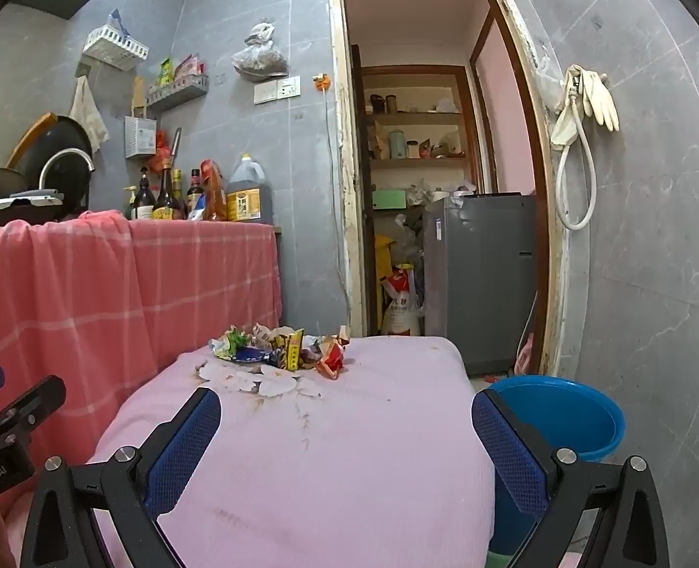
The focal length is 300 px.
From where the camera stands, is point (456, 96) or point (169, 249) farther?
point (456, 96)

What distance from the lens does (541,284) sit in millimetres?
972

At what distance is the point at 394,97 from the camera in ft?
6.71

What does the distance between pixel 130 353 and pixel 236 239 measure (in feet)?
1.24

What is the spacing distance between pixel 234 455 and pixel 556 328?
107.5 centimetres

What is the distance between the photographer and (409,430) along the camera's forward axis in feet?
0.85

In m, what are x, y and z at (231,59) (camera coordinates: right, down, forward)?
(-0.458, -0.906, 0.882)

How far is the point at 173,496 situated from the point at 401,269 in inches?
75.03

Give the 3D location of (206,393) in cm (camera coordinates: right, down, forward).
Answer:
(-5.2, 3.9, 9.5)

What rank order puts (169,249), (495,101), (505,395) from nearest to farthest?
(169,249), (505,395), (495,101)

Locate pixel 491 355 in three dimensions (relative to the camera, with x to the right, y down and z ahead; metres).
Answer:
(0.685, 0.334, 1.305)

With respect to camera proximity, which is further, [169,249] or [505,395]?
[505,395]

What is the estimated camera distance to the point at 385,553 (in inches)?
5.15

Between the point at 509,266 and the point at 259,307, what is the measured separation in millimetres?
1083

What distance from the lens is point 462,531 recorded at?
5.55 inches

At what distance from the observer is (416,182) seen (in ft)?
7.02

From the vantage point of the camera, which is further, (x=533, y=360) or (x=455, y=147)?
(x=455, y=147)

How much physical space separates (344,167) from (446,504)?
0.92 meters

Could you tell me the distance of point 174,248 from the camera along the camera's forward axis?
448mm

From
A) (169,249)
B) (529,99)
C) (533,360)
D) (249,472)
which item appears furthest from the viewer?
(533,360)

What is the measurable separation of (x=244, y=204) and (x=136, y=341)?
2.007 feet

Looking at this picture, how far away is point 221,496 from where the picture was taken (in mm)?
176

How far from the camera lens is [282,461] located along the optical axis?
222mm
